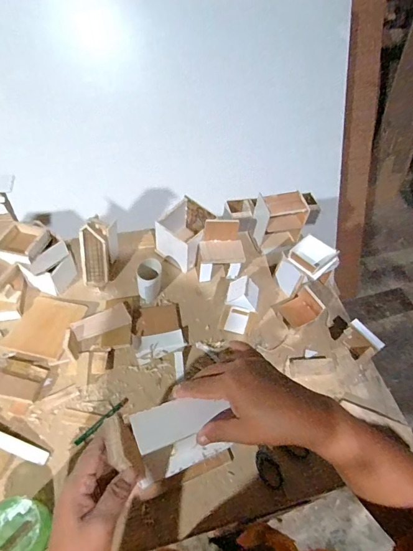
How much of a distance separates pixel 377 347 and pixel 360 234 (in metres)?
1.290

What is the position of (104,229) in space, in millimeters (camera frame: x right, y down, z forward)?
(-179, -81, 633)

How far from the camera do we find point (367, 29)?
4.290 ft

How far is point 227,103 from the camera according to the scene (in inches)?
44.11

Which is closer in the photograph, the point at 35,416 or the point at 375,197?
the point at 35,416

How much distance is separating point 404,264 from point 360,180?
740mm

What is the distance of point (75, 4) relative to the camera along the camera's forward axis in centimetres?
86.7

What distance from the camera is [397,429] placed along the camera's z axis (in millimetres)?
519

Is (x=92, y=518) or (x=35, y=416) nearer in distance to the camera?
(x=92, y=518)

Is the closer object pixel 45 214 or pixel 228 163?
pixel 45 214

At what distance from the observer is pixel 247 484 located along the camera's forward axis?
0.476 m

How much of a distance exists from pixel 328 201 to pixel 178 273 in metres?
0.817

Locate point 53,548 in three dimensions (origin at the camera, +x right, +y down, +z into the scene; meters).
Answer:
(-0.140, 0.249, 0.328)

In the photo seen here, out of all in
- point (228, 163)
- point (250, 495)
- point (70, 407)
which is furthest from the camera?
point (228, 163)

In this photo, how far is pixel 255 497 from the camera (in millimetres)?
471

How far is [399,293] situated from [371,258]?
46.9 cm

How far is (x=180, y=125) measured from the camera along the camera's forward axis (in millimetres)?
1125

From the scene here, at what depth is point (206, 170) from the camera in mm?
1166

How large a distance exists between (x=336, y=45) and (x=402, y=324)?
3.911ft

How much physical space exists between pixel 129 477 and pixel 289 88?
3.844 feet

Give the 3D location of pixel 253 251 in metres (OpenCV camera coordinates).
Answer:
(0.098, -0.050, 0.748)

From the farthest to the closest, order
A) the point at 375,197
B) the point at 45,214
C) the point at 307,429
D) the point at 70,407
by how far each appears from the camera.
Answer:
the point at 375,197
the point at 45,214
the point at 70,407
the point at 307,429

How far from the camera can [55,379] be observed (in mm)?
546
